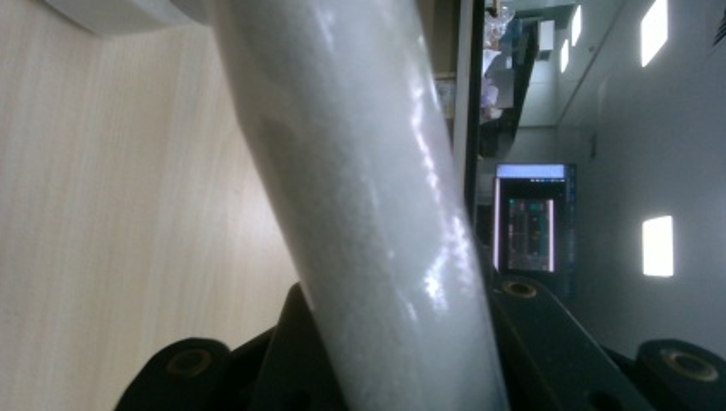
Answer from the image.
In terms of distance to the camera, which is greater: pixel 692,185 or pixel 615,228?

pixel 615,228

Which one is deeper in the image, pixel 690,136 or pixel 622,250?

pixel 622,250

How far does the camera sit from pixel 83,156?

0.20 m

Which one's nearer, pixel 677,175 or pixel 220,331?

pixel 220,331

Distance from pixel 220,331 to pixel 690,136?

3.56 m

